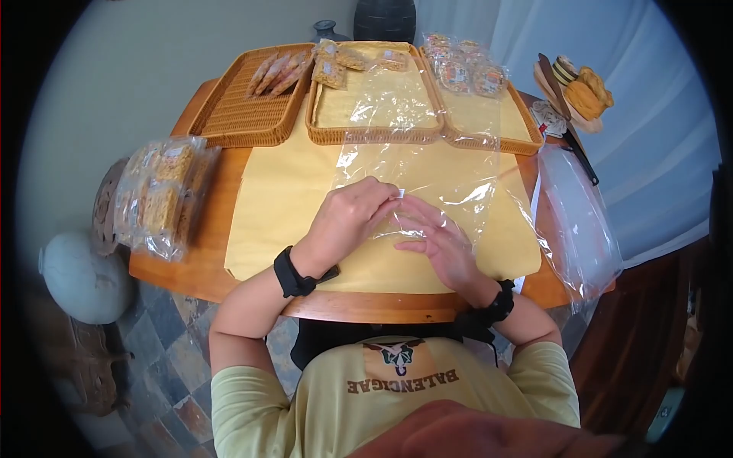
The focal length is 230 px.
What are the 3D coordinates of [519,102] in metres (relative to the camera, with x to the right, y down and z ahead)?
(0.361, -0.297, 0.435)

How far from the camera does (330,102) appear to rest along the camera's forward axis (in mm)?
426

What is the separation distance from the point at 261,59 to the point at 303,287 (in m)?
0.637

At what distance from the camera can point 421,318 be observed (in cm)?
31.5

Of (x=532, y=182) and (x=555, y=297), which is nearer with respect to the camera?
(x=555, y=297)

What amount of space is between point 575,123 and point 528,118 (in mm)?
124

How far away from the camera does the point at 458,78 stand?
429 mm

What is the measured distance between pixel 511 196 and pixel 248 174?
1.559 feet

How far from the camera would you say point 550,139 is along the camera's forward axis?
1.443 feet

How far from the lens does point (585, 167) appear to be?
41.2 centimetres

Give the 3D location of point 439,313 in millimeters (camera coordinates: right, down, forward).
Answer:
(99, 133, 319)

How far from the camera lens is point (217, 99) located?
43.3 centimetres

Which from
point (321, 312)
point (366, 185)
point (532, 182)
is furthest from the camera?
point (532, 182)

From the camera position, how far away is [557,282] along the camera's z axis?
1.081ft

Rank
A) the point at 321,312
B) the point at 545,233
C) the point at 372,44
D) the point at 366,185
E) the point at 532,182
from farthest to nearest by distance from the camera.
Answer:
the point at 372,44, the point at 532,182, the point at 545,233, the point at 321,312, the point at 366,185

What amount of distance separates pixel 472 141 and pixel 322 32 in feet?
3.743

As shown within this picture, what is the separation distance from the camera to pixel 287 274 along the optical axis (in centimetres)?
23.7

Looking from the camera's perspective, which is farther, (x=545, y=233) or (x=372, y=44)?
(x=372, y=44)

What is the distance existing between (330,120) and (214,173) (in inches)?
9.91

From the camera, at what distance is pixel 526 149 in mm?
394

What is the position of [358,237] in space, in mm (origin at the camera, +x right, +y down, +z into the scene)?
(-14, 15, 242)

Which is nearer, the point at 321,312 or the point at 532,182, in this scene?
the point at 321,312

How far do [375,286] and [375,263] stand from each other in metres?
0.034
